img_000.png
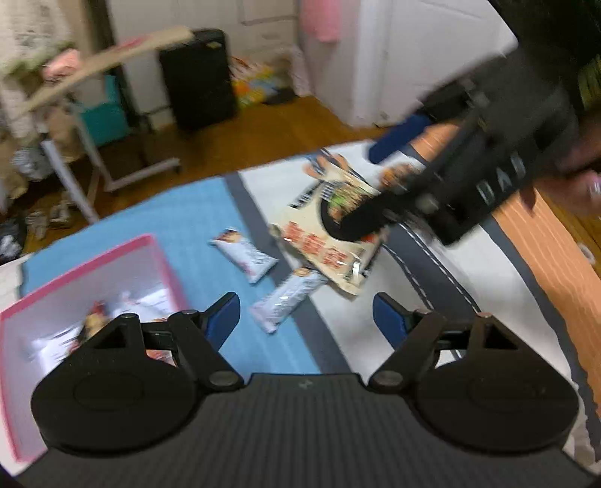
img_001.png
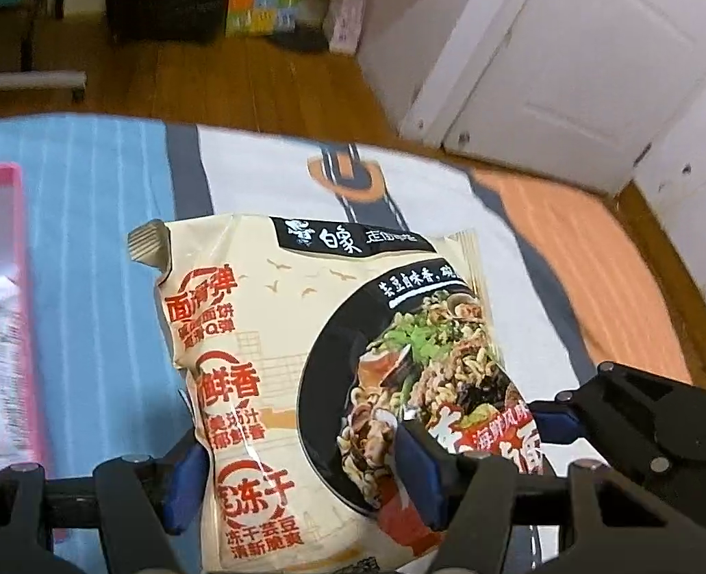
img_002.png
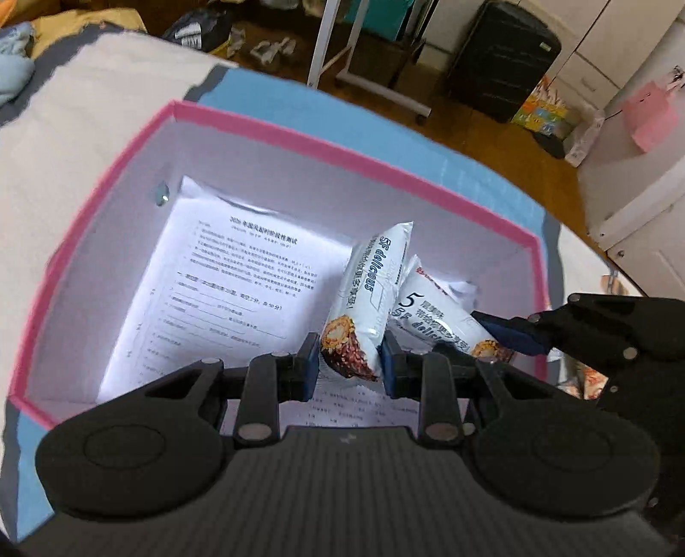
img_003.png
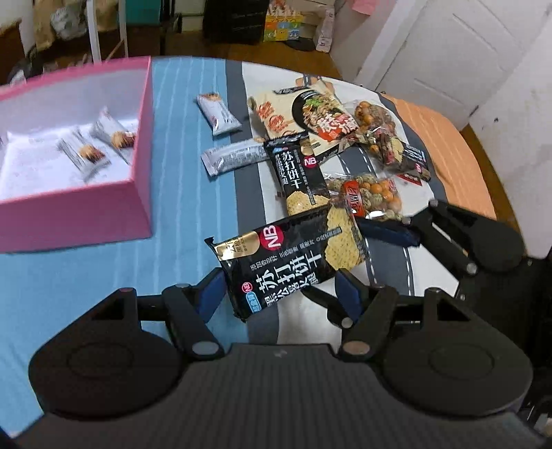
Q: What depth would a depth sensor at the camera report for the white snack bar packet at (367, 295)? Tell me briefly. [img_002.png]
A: I'd estimate 15.3 centimetres.
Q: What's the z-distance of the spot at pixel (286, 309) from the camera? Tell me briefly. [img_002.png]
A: The spot at pixel (286, 309) sits about 24.7 centimetres away.
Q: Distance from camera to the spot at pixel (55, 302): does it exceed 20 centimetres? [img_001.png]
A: Yes
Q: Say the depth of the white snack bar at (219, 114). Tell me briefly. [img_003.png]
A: Depth: 34.7 centimetres.
